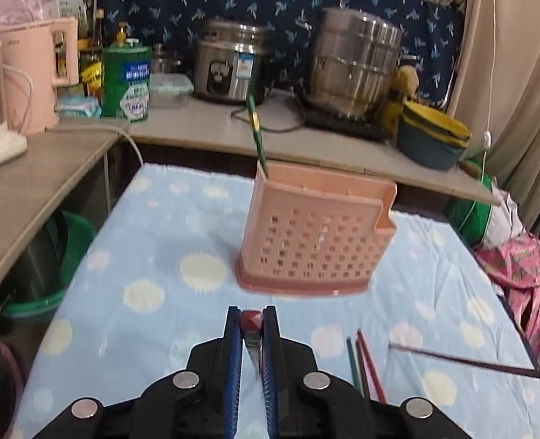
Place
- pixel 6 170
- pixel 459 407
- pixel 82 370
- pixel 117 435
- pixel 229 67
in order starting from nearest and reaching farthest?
pixel 117 435 → pixel 82 370 → pixel 459 407 → pixel 6 170 → pixel 229 67

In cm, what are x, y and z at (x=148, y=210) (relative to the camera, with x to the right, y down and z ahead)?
(-18.7, -1.4, 48.7)

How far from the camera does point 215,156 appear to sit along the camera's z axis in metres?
0.759

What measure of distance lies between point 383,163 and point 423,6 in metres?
0.780

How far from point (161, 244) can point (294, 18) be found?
1.031 m

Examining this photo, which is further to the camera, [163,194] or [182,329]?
[163,194]

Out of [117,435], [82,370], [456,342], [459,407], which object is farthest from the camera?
[456,342]

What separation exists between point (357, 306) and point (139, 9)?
1.259 meters

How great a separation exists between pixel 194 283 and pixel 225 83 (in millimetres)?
721

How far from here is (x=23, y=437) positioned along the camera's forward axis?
184 millimetres

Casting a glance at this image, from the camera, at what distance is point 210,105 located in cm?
96.3

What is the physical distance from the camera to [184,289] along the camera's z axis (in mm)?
378

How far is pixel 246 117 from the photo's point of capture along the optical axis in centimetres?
91.3

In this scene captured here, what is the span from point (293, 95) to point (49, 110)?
0.920 meters

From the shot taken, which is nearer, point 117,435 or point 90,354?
point 117,435

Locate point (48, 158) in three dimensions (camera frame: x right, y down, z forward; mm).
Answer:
(-394, -112, 491)

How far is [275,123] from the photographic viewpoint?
0.912 metres

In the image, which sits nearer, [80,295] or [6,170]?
[80,295]

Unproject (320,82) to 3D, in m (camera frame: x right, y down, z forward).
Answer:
(0.150, -0.400, 0.904)

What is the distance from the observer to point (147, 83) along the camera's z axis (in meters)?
0.720

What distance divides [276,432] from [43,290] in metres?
0.709

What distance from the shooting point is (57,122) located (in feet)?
2.024

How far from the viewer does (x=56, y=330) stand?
28.9 centimetres
